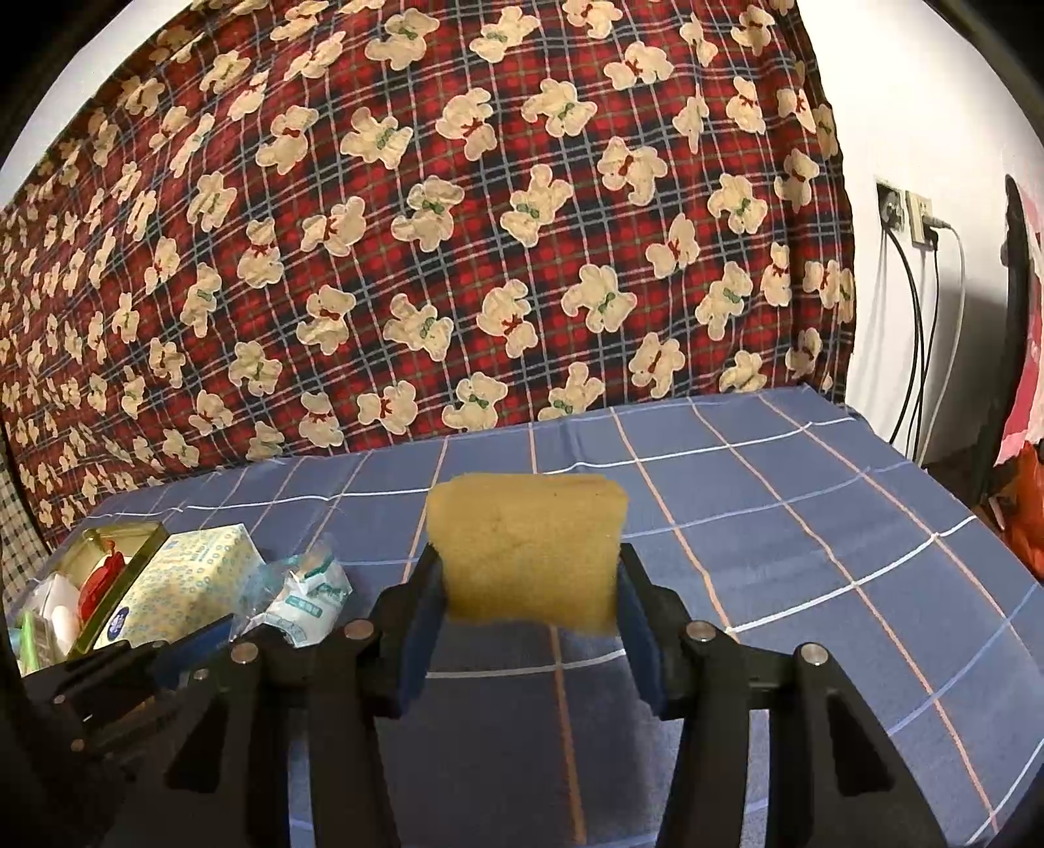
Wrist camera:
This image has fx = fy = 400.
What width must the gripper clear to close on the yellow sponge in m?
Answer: about 0.055 m
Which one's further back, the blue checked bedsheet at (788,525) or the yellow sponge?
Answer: the blue checked bedsheet
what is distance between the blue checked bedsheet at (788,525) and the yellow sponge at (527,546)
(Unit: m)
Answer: about 0.214 m
